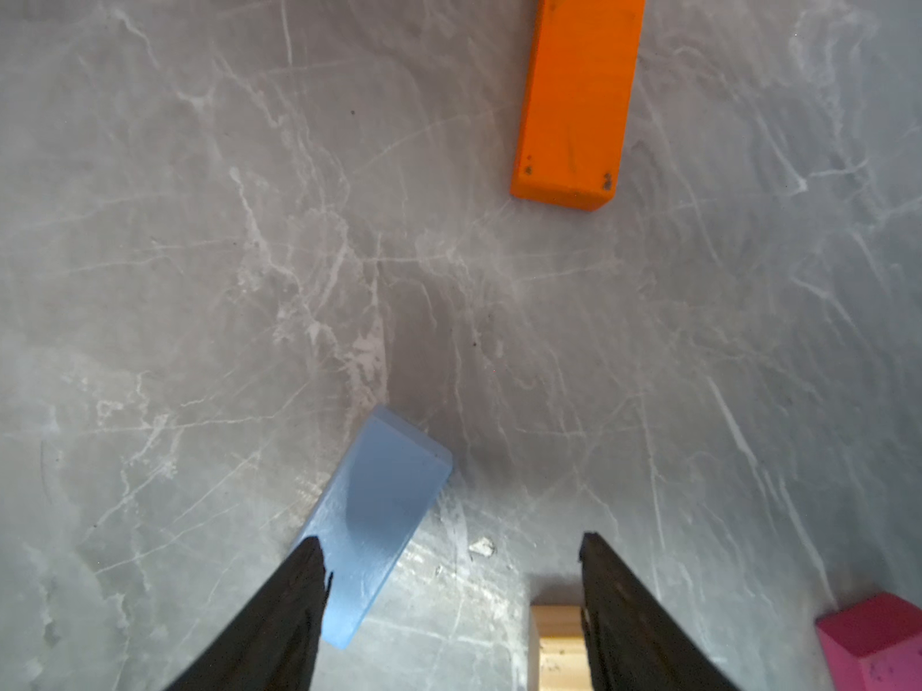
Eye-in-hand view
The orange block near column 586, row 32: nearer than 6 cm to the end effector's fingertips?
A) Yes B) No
B) No
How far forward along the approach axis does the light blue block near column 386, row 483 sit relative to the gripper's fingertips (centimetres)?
1.9 cm
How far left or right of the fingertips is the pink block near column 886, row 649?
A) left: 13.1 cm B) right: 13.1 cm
B) right: 13.1 cm
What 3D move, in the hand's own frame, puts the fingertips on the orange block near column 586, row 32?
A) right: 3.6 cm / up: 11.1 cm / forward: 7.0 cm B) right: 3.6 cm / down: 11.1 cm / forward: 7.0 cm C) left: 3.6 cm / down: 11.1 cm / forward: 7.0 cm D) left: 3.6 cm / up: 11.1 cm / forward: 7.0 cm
A) right: 3.6 cm / up: 11.1 cm / forward: 7.0 cm
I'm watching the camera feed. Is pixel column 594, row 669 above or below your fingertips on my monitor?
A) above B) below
B) below
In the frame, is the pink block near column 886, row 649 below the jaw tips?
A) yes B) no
A) yes
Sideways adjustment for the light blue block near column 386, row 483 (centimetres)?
left: 2.0 cm
